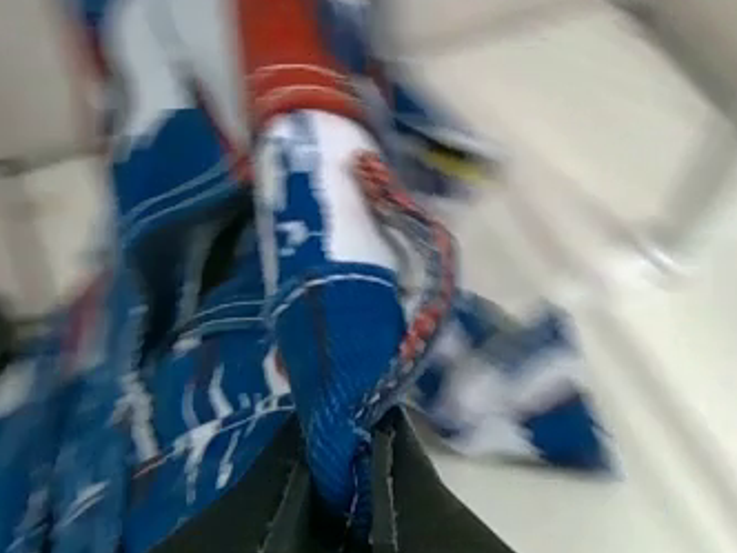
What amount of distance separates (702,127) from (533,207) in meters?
0.225

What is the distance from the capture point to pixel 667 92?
948 mm

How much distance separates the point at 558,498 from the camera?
0.671 m

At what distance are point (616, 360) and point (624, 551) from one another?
6.62 inches

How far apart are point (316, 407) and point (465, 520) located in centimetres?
4.3

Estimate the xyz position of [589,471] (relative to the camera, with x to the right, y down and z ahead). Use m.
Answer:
(0.175, 0.155, 0.685)

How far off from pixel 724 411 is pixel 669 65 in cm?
43.1

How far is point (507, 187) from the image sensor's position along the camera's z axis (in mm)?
859

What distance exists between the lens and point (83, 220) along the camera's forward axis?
82.1cm

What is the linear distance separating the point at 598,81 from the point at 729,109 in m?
0.142

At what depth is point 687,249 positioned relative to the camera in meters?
0.764

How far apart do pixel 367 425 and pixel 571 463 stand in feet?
1.910

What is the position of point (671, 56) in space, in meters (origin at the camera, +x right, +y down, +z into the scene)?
(0.339, -0.245, 0.983)

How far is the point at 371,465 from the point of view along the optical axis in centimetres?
11.3

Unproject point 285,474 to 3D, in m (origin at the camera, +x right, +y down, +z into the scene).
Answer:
(-0.010, 0.025, 0.109)

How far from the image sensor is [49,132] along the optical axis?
84.2 centimetres

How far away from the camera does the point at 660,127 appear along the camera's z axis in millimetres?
917

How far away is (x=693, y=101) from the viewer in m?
0.942
